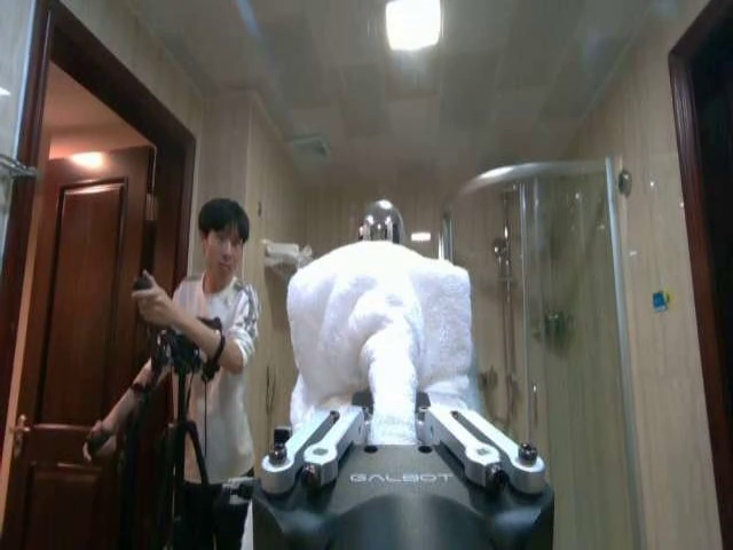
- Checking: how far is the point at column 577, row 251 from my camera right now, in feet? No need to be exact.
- 7 feet.
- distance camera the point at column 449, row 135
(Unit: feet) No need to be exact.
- 8 feet.
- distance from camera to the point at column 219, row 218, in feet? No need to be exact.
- 5 feet.
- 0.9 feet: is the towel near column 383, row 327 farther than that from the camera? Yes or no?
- No.
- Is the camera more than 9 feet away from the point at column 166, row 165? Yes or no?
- No.
